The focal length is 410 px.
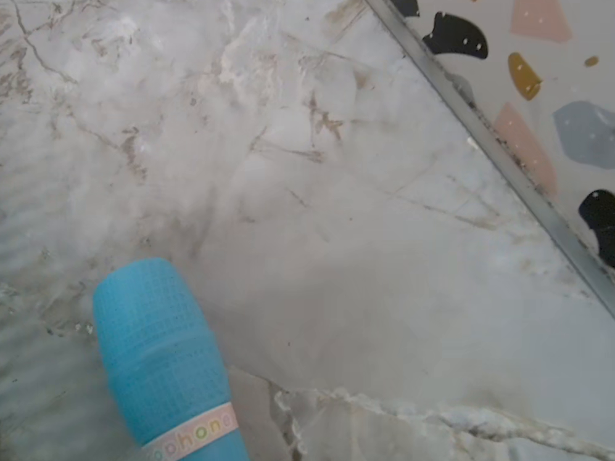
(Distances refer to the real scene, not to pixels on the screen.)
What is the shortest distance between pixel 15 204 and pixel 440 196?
0.222 metres

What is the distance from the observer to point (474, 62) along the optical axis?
300 millimetres

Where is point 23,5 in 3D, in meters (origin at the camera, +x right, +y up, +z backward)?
(-0.194, 0.145, -0.256)

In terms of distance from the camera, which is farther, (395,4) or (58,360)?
(395,4)

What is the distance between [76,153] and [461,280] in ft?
0.678

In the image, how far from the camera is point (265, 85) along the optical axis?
24.4cm

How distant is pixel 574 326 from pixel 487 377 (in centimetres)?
4.4

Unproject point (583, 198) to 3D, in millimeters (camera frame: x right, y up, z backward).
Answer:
(147, 15, -271)

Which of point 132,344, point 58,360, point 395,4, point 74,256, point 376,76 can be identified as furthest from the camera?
point 395,4

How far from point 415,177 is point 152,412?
0.539 ft

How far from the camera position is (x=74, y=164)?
0.211 metres

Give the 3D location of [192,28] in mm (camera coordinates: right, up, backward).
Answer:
(-74, 119, -258)

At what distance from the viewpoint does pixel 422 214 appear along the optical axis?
220mm

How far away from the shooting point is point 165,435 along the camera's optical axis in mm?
130

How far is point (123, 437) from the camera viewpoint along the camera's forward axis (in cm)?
16.2

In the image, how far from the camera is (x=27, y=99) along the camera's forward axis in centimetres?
22.5

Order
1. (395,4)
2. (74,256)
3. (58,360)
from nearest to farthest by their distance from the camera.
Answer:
(58,360) → (74,256) → (395,4)

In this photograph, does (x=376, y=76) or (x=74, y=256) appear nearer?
(x=74, y=256)

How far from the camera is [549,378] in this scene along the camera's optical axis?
19.5 centimetres

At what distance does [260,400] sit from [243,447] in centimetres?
3.2

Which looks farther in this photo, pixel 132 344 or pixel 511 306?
pixel 511 306

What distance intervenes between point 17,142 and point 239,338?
168 millimetres

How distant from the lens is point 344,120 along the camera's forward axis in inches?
9.39
